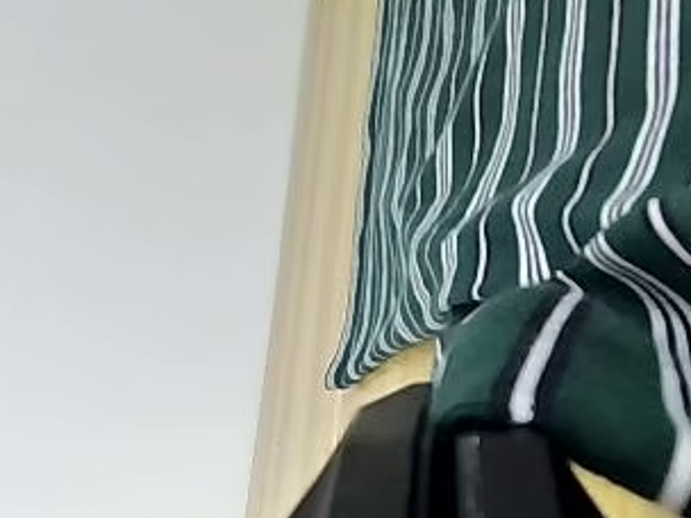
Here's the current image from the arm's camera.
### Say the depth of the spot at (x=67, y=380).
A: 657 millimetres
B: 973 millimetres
A: 657 millimetres

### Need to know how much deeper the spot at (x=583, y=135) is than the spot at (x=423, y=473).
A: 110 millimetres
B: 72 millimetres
A: 110 millimetres

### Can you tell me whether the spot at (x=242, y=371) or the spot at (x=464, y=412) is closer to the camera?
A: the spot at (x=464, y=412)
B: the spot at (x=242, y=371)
A: the spot at (x=464, y=412)

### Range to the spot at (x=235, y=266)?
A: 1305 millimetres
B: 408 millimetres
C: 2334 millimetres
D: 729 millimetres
D: 729 millimetres

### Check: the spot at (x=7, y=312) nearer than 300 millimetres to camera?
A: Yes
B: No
B: No

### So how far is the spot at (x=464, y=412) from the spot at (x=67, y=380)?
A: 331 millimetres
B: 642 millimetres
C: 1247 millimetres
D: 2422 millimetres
B: 642 millimetres

